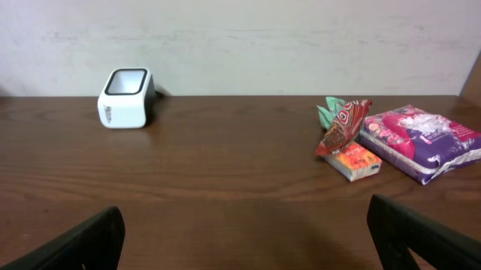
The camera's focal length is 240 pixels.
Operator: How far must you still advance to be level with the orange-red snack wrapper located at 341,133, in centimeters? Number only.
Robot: 26.2
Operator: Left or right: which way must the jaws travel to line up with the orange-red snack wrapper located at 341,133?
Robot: right
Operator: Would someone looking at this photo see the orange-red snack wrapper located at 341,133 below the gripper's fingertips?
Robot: no
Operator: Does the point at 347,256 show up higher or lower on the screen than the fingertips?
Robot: lower
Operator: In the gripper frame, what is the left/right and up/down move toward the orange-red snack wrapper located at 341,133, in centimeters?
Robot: 15.3 right and 8.1 down
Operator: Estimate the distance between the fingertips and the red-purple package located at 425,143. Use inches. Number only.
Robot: 13.9
